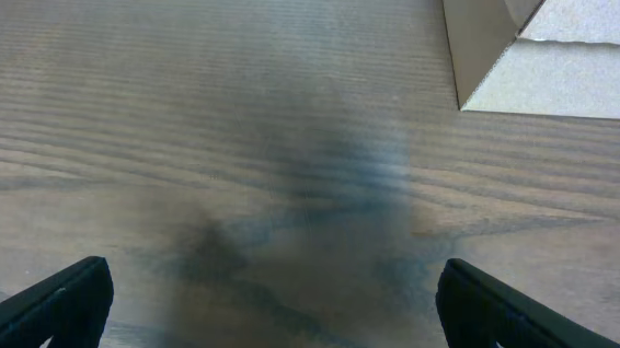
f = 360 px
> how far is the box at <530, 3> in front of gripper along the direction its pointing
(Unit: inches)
approx. 3.2 inches
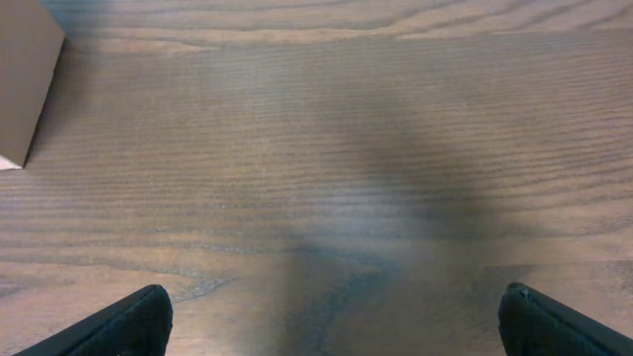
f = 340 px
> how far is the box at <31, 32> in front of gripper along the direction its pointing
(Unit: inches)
approx. 7.7 inches
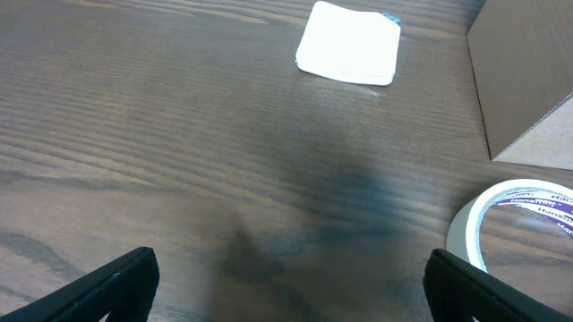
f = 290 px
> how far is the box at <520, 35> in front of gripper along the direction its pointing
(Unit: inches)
approx. 5.0 inches
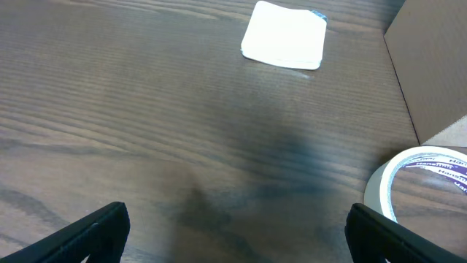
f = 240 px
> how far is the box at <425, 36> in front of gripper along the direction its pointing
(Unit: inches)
approx. 5.4 inches
